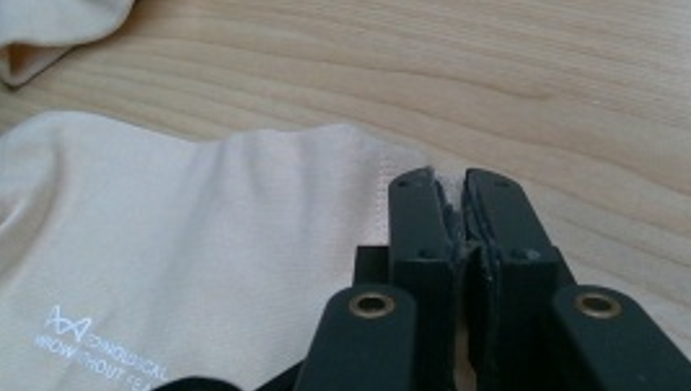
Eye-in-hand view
Query: depth from camera for the spot at pixel (332, 350)
In millimeters, please. Answer in a sentence.
Result: The z-distance from the camera to the spot at pixel (332, 350) is 63 millimetres.
Query: The spot at pixel (192, 216) — depth? In millimeters, please. Answer in a sentence.
Result: The estimated depth of the spot at pixel (192, 216) from the camera is 157 millimetres.
Query: Range to the spot at pixel (304, 115)? In millimeters, please. Answer in a sentence.
Result: Along the camera's viewing axis, the spot at pixel (304, 115) is 173 millimetres out.
Query: For the log: distance between the spot at pixel (676, 156) and the spot at pixel (332, 350)? In millimeters, please. Answer in a sentence.
Result: The distance of the spot at pixel (676, 156) from the spot at pixel (332, 350) is about 115 millimetres.
Query: So how far away from us is the spot at pixel (588, 299) in this picture? In millimeters, please. Answer in a sentence.
Result: From where the picture was taken, the spot at pixel (588, 299) is about 70 millimetres away.
Query: Assess if the spot at pixel (604, 312) is at a larger distance from the camera than the spot at pixel (676, 156).
Result: no
Query: How far away does the spot at pixel (635, 174) sit from the point where this was shot? In millimeters, please. Answer in a sentence.
Result: Seen from the camera, the spot at pixel (635, 174) lies at a depth of 135 millimetres.
Query: Distance, the spot at pixel (192, 216) to the spot at pixel (604, 312)? In millimeters, please. Answer in a sentence.
Result: A string stretched from the spot at pixel (192, 216) to the spot at pixel (604, 312) would measure 116 millimetres.
